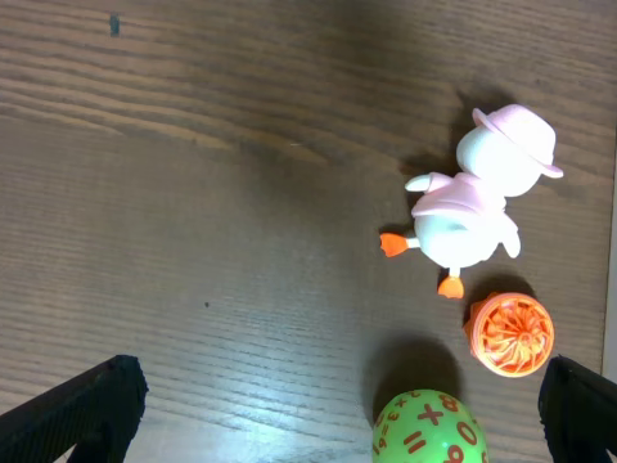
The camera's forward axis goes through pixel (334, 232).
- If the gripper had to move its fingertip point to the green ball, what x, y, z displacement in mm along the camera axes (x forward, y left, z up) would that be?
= (125, -50, -70)
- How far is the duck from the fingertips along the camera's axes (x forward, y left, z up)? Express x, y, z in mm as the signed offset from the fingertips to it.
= (138, -74, 38)
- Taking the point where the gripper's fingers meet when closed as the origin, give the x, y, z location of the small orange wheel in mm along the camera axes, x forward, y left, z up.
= (162, -109, -26)
